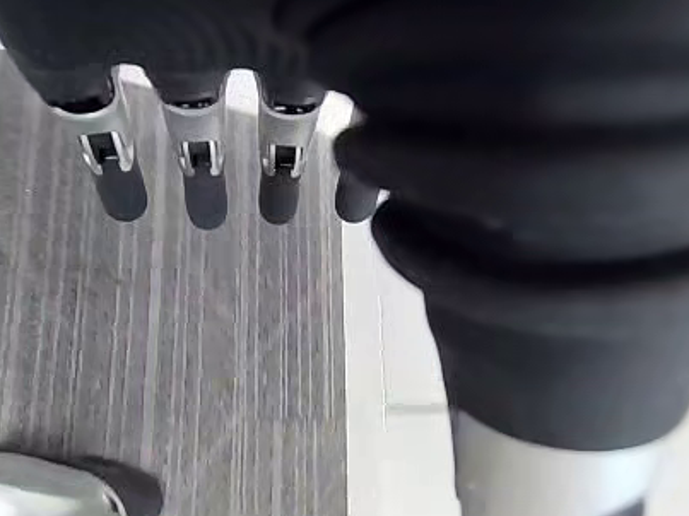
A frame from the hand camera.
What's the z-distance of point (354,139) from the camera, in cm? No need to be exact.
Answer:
I'd estimate 7 centimeters.
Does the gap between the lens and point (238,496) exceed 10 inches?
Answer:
yes
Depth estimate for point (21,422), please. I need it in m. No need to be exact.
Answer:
Roughly 0.49 meters.
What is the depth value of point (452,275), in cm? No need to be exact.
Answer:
It's about 6 centimeters away.
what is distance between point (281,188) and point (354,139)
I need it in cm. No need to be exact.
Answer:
Roughly 12 centimeters in a straight line.
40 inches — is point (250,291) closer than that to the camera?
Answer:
yes
